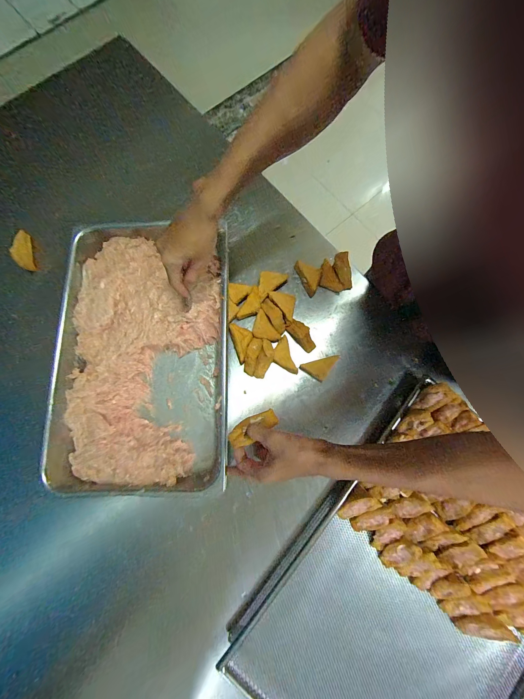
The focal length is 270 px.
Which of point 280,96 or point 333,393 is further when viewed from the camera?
point 333,393

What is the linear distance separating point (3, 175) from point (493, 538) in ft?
3.968

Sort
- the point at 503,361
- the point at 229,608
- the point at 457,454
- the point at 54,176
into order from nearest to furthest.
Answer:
the point at 457,454, the point at 503,361, the point at 54,176, the point at 229,608

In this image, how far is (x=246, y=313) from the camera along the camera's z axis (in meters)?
0.583

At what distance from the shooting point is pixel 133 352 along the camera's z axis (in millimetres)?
550

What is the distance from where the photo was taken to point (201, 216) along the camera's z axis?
0.396 metres

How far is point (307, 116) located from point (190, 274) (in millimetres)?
277

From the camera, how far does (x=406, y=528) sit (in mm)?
485

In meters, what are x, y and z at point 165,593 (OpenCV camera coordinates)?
(-0.382, 0.970, 1.093)

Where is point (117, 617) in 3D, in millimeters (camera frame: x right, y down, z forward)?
(-515, 954, 977)

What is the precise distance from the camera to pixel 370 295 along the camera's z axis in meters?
0.612

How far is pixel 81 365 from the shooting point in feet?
1.840

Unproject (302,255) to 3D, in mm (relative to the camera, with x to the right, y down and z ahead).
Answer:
(96, -222, 647)

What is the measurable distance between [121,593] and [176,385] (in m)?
1.017

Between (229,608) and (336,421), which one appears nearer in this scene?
(336,421)

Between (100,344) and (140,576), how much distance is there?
1.070 m

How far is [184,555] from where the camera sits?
1.208 metres

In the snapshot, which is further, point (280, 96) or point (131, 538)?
point (131, 538)

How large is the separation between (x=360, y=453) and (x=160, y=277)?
493 mm

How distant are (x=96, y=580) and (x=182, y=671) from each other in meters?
0.429

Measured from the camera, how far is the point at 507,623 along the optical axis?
0.483 meters

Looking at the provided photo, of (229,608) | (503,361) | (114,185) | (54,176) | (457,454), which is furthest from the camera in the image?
(229,608)

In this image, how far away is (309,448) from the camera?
0.376 m
